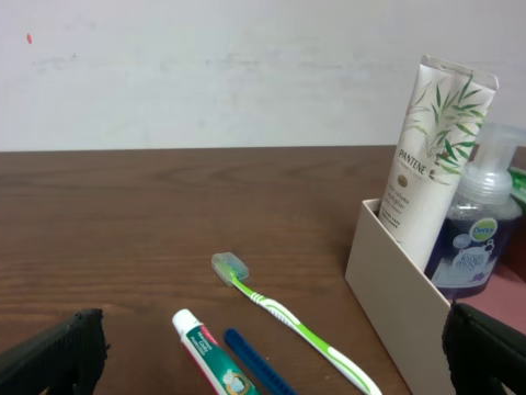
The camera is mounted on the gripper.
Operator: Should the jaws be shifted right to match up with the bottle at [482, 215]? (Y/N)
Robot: Y
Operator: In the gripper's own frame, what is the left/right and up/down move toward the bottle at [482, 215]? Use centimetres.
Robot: right 17.7 centimetres / down 6.9 centimetres
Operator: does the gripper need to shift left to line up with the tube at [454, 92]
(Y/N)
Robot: N
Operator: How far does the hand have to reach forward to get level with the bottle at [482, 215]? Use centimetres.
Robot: 18.6 centimetres
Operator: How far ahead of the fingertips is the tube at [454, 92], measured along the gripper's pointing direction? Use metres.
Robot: 0.165 metres
